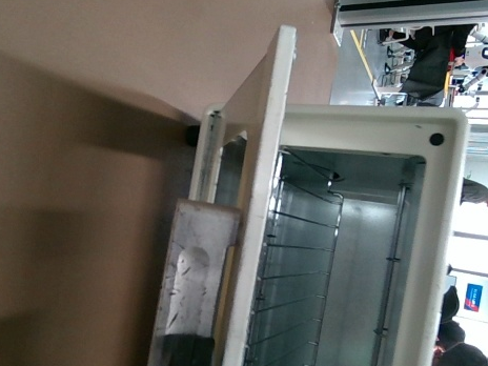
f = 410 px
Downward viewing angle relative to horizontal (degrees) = 26
